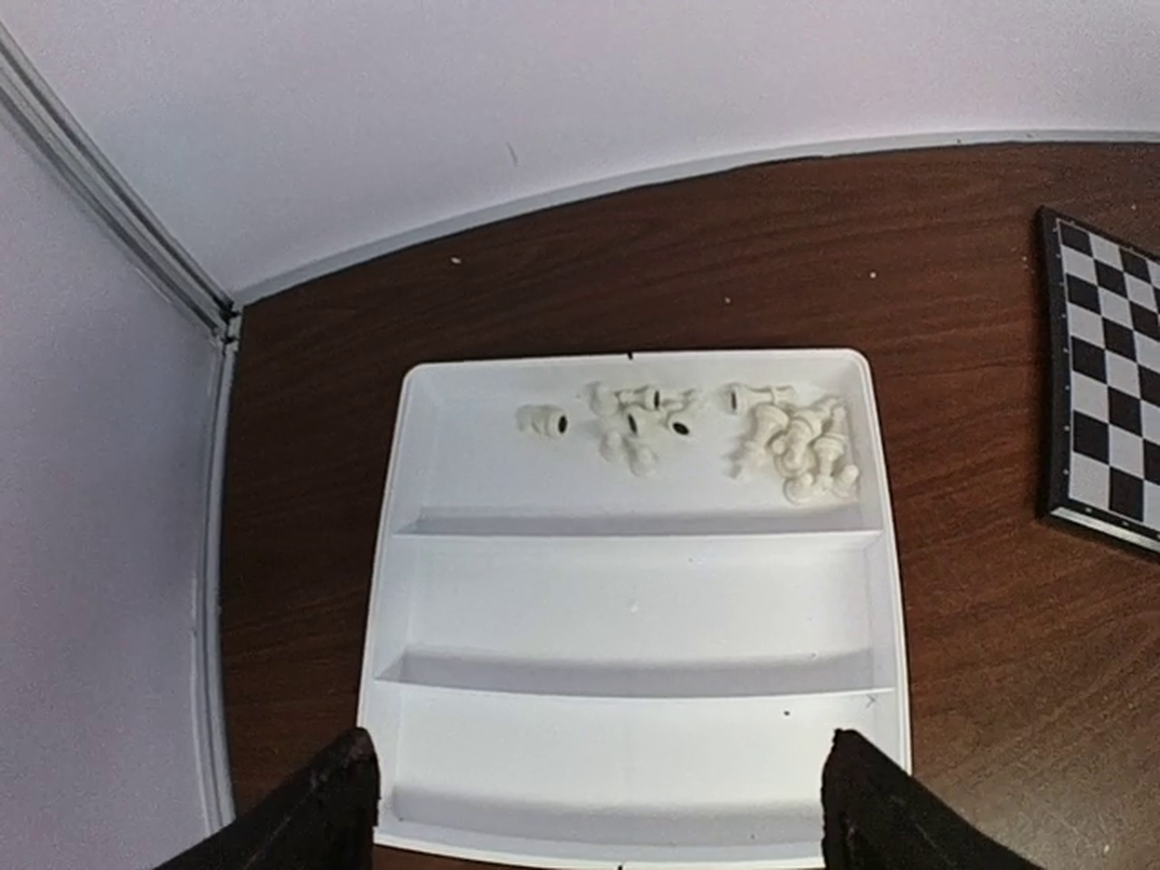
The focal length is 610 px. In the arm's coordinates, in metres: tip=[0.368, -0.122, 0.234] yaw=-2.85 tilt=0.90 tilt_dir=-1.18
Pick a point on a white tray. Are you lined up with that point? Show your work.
White tray: at (618, 662)
Going straight down, the gripper lands at: (654, 748)
Error right in the picture: about -0.018 m
Error up in the picture: about 0.045 m
Picture right, in the arm's axes = (cos(yaw), sin(yaw)) = (cos(-2.85), sin(-2.85)) = (-0.958, -0.287)
Picture up, in the arm's axes = (-sin(yaw), cos(yaw)) = (0.287, -0.958)
Move = error right * picture right + error up * picture up = -0.018 * (-0.958, -0.287) + 0.045 * (0.287, -0.958) = (0.030, -0.038) m
Goal = tip + move = (0.368, -0.122) + (0.030, -0.038) = (0.398, -0.160) m
Length of the move = sqrt(0.030^2 + (-0.038)^2) = 0.048 m
Lined up (within 0.02 m)? 0.048 >= 0.02, so no
